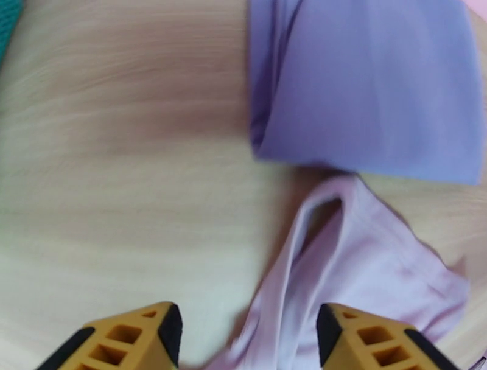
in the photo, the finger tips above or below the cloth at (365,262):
below
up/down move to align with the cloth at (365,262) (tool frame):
2.0 inches down
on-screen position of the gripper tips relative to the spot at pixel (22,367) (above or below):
above
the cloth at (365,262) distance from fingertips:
5.2 inches
